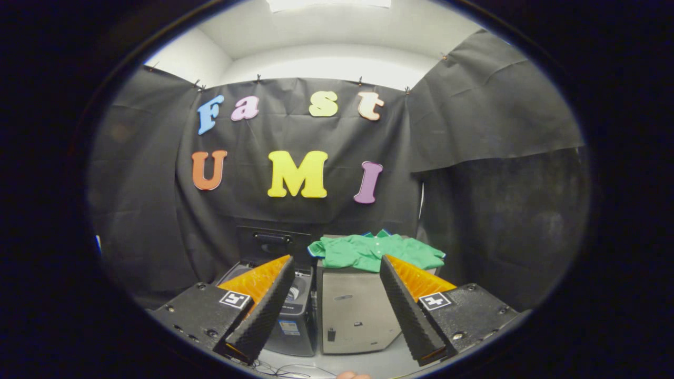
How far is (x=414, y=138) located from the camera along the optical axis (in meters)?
1.08

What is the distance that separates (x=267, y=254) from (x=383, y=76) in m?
1.74

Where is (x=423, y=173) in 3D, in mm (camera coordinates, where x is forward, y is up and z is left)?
(1081, 140, -569)

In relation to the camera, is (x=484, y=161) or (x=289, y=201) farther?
(x=289, y=201)

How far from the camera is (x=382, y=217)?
110.1cm

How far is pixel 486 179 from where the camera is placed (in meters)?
0.54

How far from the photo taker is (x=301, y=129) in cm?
101.2

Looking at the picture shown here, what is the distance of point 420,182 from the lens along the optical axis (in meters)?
1.11

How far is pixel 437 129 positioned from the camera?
2.599ft

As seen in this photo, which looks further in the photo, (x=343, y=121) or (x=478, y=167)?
(x=343, y=121)

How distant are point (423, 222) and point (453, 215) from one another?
302 millimetres

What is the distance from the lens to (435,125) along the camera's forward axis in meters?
0.81

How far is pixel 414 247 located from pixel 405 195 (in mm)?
646

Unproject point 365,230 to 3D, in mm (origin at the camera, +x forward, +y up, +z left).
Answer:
(1085, -297, -157)

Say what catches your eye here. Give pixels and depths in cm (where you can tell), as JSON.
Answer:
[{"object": "dark washing machine", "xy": [295, 321]}, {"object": "boxy grey metal cabinet", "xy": [353, 310], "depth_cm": 42.9}, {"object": "crumpled green shirt", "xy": [375, 251], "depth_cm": 47.4}]

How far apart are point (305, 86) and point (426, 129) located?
944 mm

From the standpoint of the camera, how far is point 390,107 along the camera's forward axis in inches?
44.83

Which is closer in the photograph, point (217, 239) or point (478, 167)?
point (478, 167)
